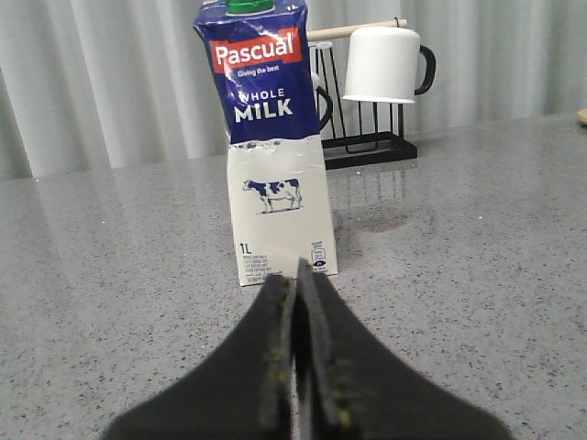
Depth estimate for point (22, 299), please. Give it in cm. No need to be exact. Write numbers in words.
Thirty-six centimetres
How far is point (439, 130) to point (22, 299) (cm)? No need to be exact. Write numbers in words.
Sixty-five centimetres
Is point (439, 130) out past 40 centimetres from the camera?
Yes
